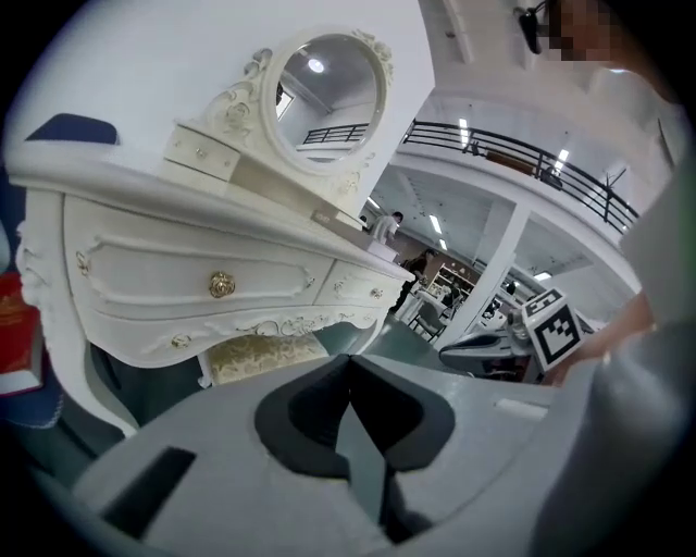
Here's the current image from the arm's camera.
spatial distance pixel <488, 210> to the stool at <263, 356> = 3.922 m.
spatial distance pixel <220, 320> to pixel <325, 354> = 0.384 m.
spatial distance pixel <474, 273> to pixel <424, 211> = 3.131 m.
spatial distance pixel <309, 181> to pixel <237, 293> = 0.531 m.
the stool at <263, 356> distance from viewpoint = 0.373 m.
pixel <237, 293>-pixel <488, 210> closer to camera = Pixel <237, 293>.
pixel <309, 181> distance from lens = 0.570 m.
